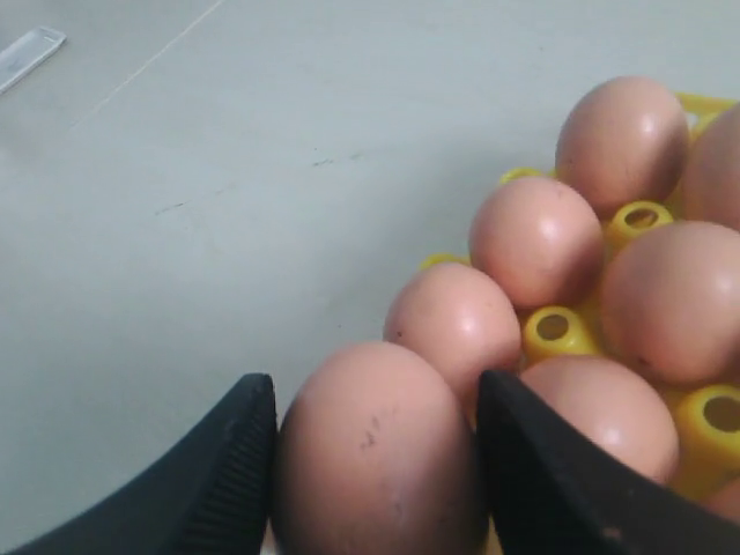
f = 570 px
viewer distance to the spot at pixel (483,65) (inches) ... 14.3
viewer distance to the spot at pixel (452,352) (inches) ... 6.3
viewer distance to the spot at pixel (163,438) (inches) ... 10.8
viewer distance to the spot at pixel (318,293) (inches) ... 11.5
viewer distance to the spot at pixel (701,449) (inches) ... 5.4
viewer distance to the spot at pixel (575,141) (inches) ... 7.7
